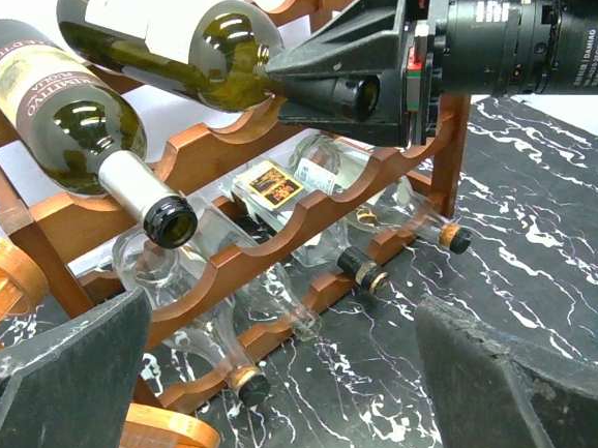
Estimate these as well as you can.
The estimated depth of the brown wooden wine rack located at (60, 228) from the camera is 25.5 cm.
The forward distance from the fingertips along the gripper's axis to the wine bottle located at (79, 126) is 15.8 cm.
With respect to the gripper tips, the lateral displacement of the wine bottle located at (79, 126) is 12.8 cm left.
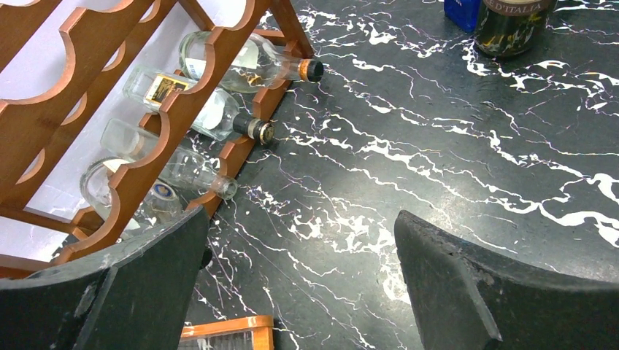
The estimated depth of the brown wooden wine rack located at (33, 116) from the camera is 24.3 cm.
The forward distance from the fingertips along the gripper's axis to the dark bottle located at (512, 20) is 26.2 cm.
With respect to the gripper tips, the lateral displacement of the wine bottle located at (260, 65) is 6.8 cm left.
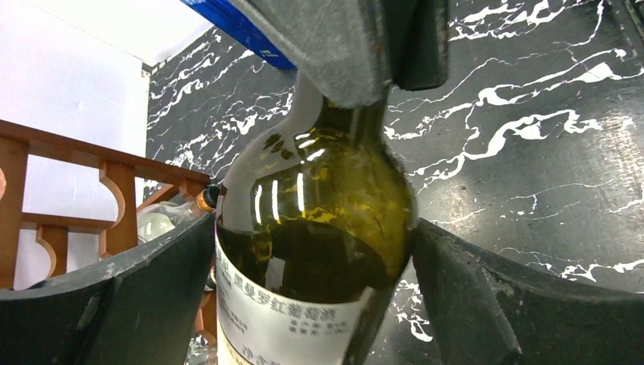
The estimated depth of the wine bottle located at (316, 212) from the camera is 9.4 cm.
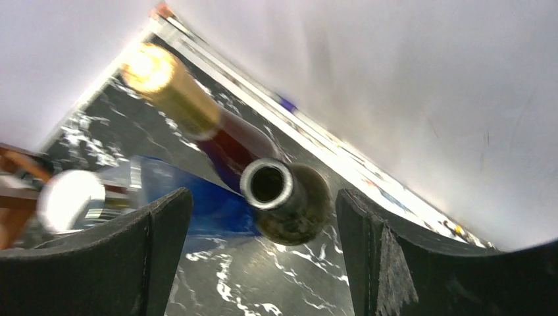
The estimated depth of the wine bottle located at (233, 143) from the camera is 23.5 cm.
